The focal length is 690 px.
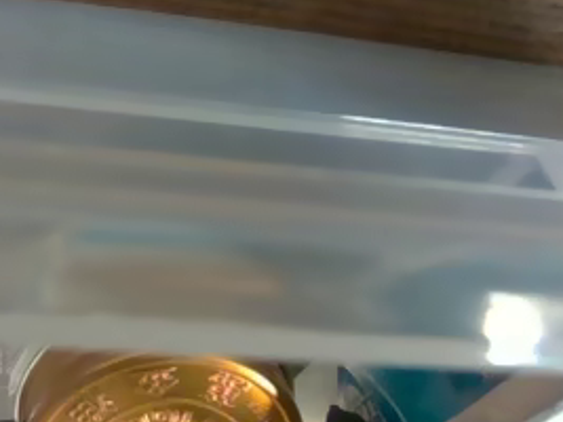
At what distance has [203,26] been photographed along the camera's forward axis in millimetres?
121

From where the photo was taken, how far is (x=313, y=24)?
129 millimetres

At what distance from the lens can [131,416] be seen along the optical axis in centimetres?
8.4

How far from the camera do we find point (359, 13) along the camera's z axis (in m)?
0.131

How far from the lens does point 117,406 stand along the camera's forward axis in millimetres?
83
